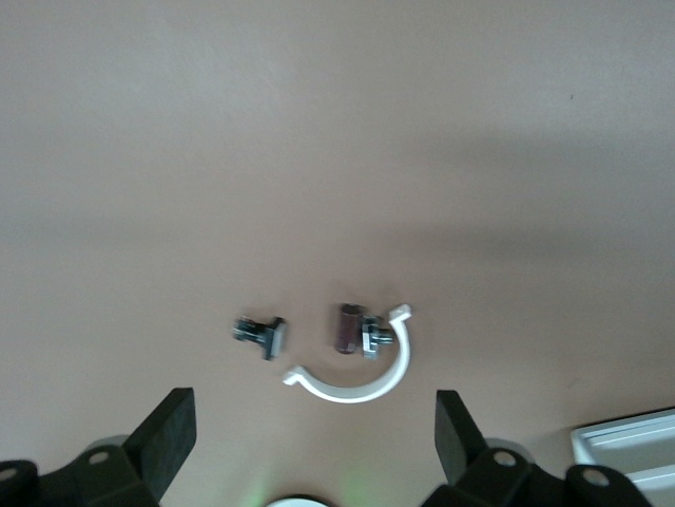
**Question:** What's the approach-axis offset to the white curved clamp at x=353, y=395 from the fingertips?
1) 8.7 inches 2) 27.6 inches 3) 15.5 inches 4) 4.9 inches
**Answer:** 3

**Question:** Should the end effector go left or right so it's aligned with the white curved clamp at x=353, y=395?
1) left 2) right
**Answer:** 2

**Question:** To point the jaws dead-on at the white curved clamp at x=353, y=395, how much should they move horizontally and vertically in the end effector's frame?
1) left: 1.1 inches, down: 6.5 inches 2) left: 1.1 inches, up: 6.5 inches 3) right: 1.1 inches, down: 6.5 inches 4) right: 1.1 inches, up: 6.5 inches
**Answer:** 3

